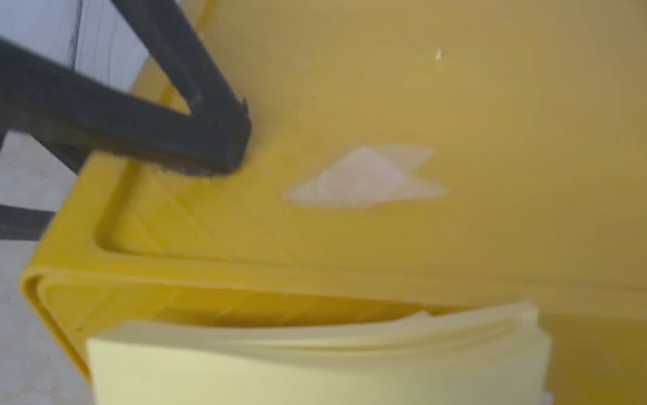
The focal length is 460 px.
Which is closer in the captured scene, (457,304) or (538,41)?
(457,304)

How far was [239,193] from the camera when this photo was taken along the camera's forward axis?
0.110 metres

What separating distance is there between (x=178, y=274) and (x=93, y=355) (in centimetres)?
2.8

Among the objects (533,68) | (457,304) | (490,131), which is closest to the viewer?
(457,304)

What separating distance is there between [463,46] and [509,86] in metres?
0.024

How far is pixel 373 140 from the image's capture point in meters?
0.126

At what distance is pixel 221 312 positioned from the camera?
9.0 centimetres

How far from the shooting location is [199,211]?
0.105 meters

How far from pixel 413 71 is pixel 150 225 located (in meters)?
0.093

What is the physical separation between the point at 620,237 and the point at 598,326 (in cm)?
2.6

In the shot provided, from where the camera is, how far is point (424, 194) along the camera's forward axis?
0.112 meters

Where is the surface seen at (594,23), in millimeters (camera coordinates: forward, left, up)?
(177, -93, 55)

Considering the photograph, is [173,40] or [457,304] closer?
[457,304]

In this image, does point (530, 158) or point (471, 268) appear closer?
point (471, 268)

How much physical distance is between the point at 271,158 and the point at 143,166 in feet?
0.103

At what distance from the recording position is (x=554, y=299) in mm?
87

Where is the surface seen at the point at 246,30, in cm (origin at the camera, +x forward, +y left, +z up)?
(16.9, 2.7, 5.2)

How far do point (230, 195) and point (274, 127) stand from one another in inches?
1.08

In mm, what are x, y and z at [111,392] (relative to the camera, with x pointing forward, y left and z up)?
(61, 30, -25)

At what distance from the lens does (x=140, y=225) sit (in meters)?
0.101

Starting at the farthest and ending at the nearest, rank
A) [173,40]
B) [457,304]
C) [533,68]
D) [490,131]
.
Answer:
[533,68], [490,131], [173,40], [457,304]

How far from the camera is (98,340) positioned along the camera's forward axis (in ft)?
0.197

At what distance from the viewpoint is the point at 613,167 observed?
121 millimetres
